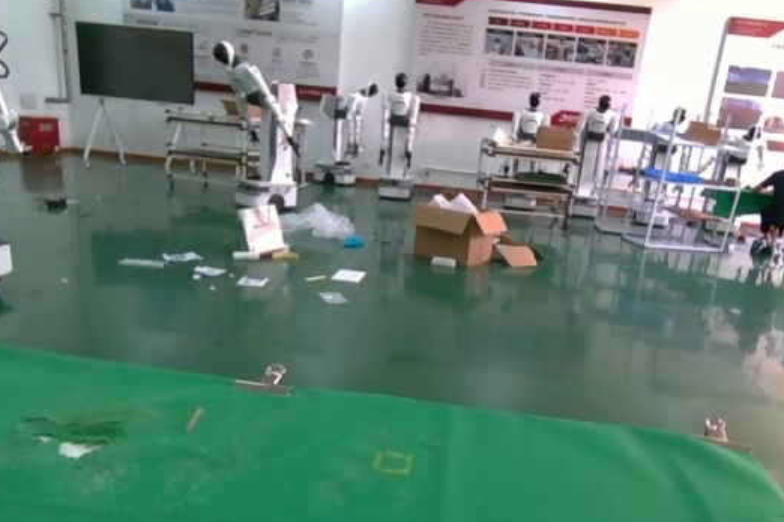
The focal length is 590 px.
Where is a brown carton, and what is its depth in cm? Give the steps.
Pixel: (448, 233)
Edge pixels: (415, 232), (492, 240)
Span in pixels = sqrt((492 - 415)**2 + (240 - 232)**2) = 77 px
True span ~ 57.1 cm
Depth = focal length * true span / span in pixels = 590 * 57.1 / 77 = 437.5 cm
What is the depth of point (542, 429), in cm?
73.5
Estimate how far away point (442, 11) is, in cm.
667.5
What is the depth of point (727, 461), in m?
0.699
